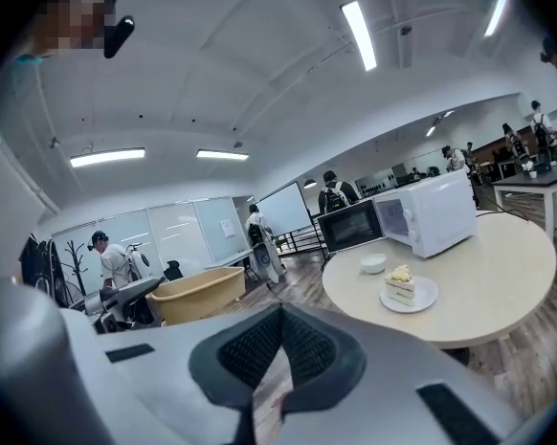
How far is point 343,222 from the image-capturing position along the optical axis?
2.713ft

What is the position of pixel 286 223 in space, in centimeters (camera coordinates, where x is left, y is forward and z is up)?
(-16.6, 294.7, -2.0)

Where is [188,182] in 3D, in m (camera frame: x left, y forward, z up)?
(2.353, 3.395, 1.062)

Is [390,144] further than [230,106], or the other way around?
[390,144]

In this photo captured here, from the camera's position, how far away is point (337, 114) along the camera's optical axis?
2737 millimetres

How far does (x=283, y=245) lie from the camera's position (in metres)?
4.79

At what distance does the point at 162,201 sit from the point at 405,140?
6.39m

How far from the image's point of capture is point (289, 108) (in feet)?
9.91

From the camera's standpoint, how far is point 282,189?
2.87 m

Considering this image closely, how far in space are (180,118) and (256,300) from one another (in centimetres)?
376.7

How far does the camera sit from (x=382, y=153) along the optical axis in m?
3.42

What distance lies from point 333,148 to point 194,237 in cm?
384.6

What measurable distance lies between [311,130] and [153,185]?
13.068 ft

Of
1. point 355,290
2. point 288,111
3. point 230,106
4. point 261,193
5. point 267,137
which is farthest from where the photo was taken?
point 261,193

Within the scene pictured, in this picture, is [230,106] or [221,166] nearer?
[230,106]

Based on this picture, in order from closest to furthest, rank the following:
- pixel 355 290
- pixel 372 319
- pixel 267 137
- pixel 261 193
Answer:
pixel 372 319 < pixel 355 290 < pixel 267 137 < pixel 261 193

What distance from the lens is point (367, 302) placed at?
0.32 m

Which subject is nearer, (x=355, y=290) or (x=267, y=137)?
(x=355, y=290)

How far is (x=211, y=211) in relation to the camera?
365.3 centimetres

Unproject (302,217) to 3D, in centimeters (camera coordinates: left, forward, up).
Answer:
(-46.2, 271.0, 9.2)

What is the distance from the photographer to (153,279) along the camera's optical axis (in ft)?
0.64

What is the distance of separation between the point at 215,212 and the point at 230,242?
34.69 inches

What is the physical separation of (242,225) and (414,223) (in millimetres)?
4206
